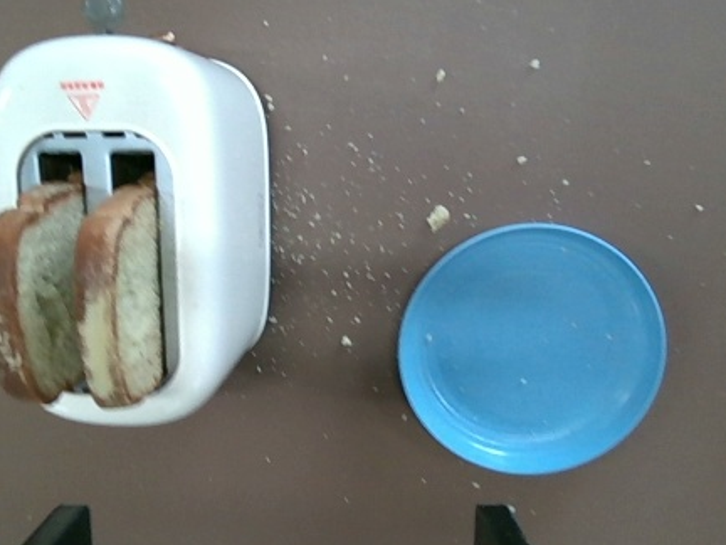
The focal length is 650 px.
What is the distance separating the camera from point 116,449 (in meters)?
0.552

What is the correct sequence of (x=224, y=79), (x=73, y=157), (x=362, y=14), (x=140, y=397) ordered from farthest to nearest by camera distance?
(x=362, y=14), (x=224, y=79), (x=73, y=157), (x=140, y=397)

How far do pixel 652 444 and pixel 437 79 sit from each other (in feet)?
1.108

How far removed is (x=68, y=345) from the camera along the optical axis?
33.9 cm

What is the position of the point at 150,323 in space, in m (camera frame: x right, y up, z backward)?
(-0.115, -0.028, -0.347)

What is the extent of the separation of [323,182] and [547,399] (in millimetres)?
246

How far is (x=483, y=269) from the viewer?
502 millimetres

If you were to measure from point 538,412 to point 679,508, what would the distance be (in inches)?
5.81

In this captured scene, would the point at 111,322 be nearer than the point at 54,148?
Yes

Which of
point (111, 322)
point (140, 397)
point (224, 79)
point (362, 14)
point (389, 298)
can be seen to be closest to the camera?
point (111, 322)

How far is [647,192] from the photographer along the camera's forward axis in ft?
1.634

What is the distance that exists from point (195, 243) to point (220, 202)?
2.7 cm

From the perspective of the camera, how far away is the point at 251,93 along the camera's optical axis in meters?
0.471

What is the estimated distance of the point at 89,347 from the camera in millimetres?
290

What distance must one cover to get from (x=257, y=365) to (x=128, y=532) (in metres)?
0.201

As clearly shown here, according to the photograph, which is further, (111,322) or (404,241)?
(404,241)

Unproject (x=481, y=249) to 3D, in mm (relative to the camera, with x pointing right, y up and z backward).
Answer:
(88, 17, -495)

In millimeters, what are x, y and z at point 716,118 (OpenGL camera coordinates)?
(257, 112, -486)

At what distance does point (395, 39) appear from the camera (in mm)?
481

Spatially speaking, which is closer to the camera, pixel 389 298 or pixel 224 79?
pixel 224 79

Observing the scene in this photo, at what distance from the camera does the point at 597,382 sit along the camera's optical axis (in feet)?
1.704

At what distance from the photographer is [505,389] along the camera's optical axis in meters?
0.525

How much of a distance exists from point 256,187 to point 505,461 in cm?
28.9
